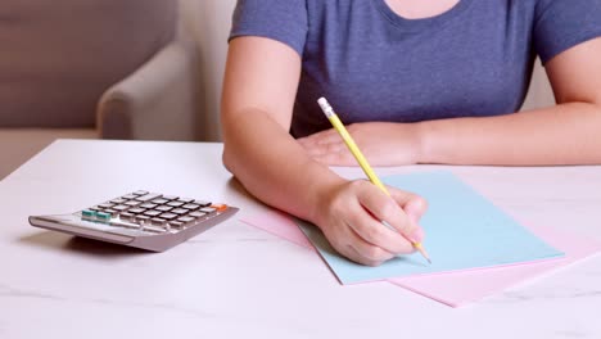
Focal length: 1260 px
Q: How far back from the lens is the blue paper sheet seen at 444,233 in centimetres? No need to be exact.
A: 109
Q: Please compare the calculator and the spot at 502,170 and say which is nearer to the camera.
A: calculator
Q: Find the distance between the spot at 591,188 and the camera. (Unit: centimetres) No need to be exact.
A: 122
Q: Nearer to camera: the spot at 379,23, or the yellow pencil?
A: yellow pencil
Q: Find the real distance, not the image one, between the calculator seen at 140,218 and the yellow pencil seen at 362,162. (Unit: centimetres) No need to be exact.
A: 20
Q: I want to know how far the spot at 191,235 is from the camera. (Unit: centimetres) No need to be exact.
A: 109
